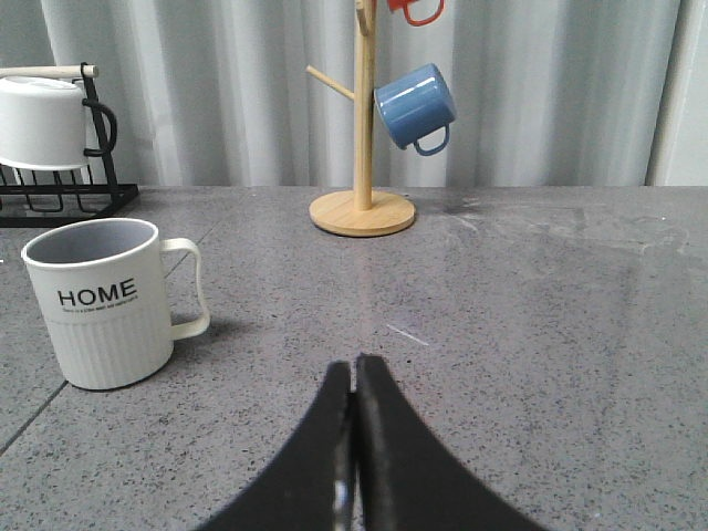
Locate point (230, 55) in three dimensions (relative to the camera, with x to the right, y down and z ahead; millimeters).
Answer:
(-162, -266, 741)

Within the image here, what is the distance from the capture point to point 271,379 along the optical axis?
374mm

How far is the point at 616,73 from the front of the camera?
2.344ft

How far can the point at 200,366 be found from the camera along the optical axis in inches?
15.36

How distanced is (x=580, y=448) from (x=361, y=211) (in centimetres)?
38.3

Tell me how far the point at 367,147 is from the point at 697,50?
42.4 cm

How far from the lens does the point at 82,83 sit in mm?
637

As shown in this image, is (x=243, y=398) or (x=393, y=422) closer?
(x=393, y=422)

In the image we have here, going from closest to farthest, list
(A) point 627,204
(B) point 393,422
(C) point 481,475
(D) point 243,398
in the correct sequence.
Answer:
(B) point 393,422
(C) point 481,475
(D) point 243,398
(A) point 627,204

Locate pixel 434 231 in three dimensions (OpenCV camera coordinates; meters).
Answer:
(0.094, -0.024, 0.609)

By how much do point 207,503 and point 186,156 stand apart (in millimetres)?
598

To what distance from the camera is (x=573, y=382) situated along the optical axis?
14.35 inches

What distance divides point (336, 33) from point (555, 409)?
1.804 ft

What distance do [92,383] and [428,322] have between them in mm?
246

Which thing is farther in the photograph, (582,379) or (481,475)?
(582,379)

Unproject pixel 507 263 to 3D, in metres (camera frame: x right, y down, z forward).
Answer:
(0.152, 0.011, 0.531)

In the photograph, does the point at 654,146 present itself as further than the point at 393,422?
Yes

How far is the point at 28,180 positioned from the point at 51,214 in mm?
114

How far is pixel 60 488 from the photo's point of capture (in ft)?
0.97

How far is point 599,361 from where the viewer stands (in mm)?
384

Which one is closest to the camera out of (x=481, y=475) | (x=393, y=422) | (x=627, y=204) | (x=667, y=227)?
(x=393, y=422)

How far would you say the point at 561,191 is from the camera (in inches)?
28.35

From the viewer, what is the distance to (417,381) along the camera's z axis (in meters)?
0.37
